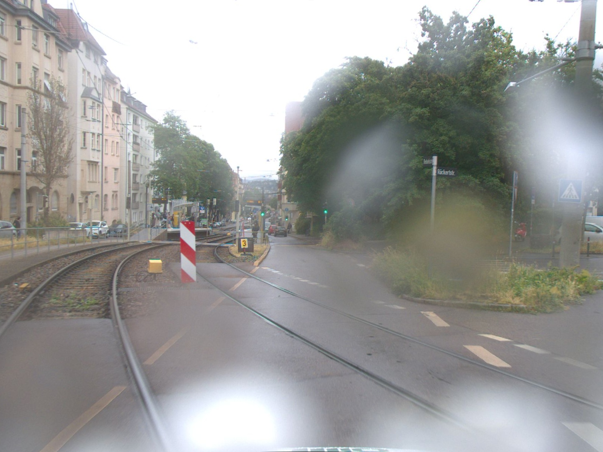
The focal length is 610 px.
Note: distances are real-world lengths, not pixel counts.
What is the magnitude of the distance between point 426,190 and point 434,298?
718 inches

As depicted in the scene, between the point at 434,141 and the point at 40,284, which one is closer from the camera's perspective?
the point at 40,284

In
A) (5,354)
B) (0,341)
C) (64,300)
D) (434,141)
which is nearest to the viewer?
(5,354)

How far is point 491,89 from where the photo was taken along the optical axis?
30074mm

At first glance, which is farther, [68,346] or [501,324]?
[501,324]

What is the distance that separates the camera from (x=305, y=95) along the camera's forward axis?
55.2 meters

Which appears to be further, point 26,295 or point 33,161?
point 33,161

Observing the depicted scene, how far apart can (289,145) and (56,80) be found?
2183 centimetres

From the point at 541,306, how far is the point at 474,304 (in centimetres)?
116

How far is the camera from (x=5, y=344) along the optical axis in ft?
22.2

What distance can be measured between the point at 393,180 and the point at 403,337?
74.5 ft

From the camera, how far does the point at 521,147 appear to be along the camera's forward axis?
36.8m

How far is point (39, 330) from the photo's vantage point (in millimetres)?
7617

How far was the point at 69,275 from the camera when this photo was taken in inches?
628

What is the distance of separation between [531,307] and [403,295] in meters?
2.54

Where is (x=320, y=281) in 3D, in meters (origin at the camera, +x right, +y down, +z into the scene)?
(0.46, 1.32, 15.03)

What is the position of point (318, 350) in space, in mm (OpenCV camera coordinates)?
(201, 1378, 7050)

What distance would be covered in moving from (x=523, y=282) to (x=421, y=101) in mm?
19130

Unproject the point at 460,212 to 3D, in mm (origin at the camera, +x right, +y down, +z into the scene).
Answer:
(8626, -697, 32920)

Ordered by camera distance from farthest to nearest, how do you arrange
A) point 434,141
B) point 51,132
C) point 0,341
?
point 51,132 > point 434,141 > point 0,341

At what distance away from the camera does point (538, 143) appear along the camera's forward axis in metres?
44.9

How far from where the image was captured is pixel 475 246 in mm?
30609

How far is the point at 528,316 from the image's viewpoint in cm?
1014
